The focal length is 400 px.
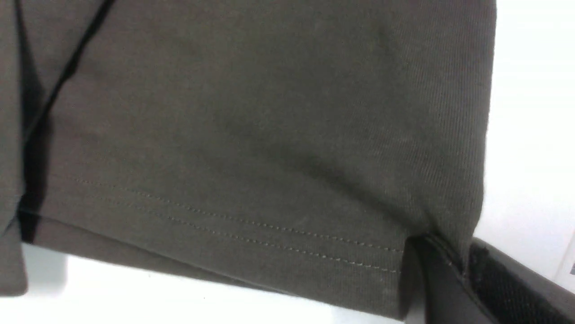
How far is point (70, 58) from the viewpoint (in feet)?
0.642

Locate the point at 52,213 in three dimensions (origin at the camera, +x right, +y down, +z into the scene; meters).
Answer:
(-0.117, 0.023, 0.203)

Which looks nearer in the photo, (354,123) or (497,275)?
(497,275)

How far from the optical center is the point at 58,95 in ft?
0.668

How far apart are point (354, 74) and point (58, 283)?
7.76 inches

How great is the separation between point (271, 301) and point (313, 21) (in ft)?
0.478

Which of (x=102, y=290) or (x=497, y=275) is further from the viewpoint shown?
(x=102, y=290)

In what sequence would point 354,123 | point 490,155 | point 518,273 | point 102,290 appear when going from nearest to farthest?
point 518,273 → point 354,123 → point 490,155 → point 102,290

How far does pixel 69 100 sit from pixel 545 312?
0.690 feet

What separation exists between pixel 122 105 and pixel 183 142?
0.114 ft

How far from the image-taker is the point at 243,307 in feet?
0.735

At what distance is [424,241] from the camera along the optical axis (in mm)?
111

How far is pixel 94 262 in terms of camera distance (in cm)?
22.5

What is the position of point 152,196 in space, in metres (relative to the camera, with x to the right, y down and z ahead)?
(-0.067, 0.015, 0.199)

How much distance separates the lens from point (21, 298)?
23.3 centimetres

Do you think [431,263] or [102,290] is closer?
[431,263]

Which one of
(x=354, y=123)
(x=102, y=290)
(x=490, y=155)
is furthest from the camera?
(x=102, y=290)

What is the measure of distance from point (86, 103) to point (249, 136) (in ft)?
0.274

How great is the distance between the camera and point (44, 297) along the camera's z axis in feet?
0.759

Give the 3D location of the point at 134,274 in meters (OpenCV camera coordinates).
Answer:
(-0.085, 0.059, 0.225)

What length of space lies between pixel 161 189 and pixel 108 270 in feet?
0.213

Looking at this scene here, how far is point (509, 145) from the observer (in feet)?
0.648

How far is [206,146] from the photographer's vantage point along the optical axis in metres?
0.197
